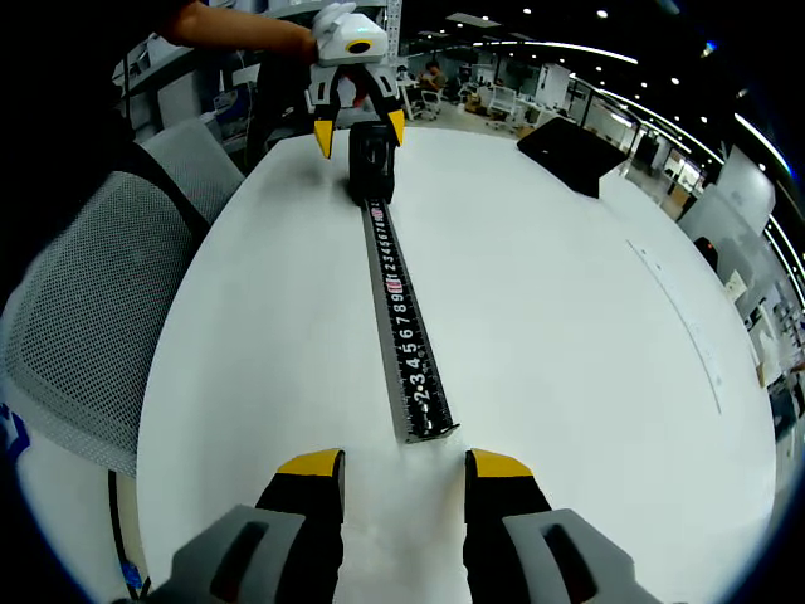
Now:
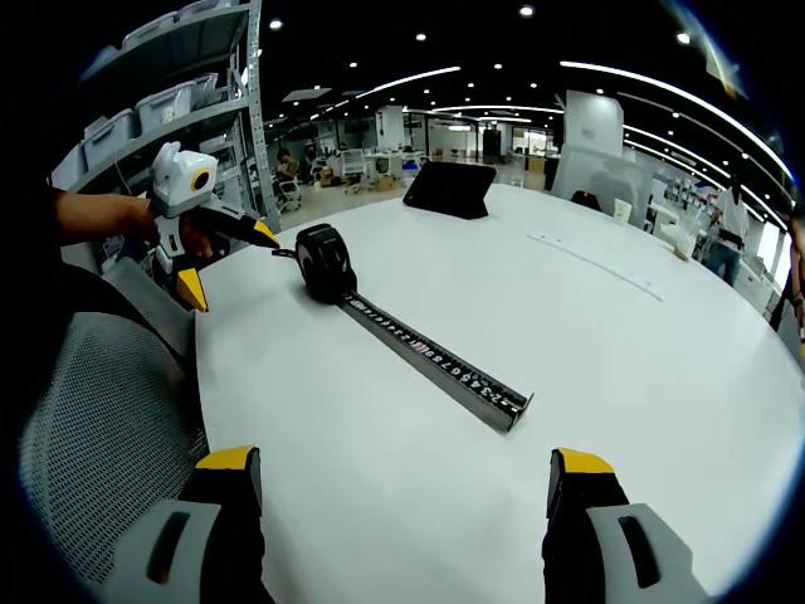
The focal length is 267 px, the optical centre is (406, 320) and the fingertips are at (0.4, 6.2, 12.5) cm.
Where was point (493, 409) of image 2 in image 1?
[405, 407]
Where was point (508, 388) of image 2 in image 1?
[443, 394]
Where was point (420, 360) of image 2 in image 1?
[382, 301]
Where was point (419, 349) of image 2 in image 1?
[392, 287]
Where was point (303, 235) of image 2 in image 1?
[356, 128]
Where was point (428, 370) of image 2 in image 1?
[381, 317]
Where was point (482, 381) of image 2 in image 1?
[423, 364]
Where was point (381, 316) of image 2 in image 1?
[388, 235]
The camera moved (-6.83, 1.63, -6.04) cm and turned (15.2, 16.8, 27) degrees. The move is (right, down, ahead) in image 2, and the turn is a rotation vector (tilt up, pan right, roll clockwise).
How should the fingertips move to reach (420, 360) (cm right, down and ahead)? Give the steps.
In image 1: (382, 301)
Lens distortion: small
Corrected for the turn = (382, 301) rotated by (-15.2, -16.8, -27) degrees = (310, 406)
Disparity in x = 310 - 420 = -110 px
Pixels from centre = 310 - 406 = -96 px
Depth = (focal length * move right - pixels from centre * move ahead) / disparity = (267 * (-6.83) - (-96) * (-6.04)) / (-110) = (-1823.61 - 579.84) / (-110) = -2403.45 / (-110) = 21.8 cm
Right of the camera = (x - centre x) * depth / focal length = (420 - 406) * 21.8 / 267 = 1.1 cm
Down from the camera = (y - centre y) * depth / focal length = (360 - 320) * 21.8 / 267 = 3.3 cm
Offset = (right, down, depth) - fingertips = (1.1, 3.3, 21.8) - (0.4, 6.2, 12.5) = (0.7, -2.9, 9.3) cm
Between the fingers? no
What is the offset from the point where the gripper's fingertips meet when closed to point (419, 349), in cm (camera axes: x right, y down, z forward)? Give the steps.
In image 1: (392, 287)
Lens distortion: small
Corrected for the turn = (392, 287) rotated by (-15.2, -16.8, -27) degrees = (315, 386)
Disparity in x = 315 - 419 = -104 px
Pixels from centre = 315 - 406 = -91 px
Depth = (focal length * move right - pixels from centre * move ahead) / disparity = (267 * (-6.83) - (-91) * (-6.04)) / (-104) = (-1823.61 - 549.64) / (-104) = -2373.25 / (-104) = 22.8 cm
Right of the camera = (x - centre x) * depth / focal length = (419 - 406) * 22.8 / 267 = 1.1 cm
Down from the camera = (y - centre y) * depth / focal length = (349 - 320) * 22.8 / 267 = 2.5 cm
Offset = (right, down, depth) - fingertips = (1.1, 2.5, 22.8) - (0.4, 6.2, 12.5) = (0.7, -3.7, 10.3) cm
Between the fingers? no
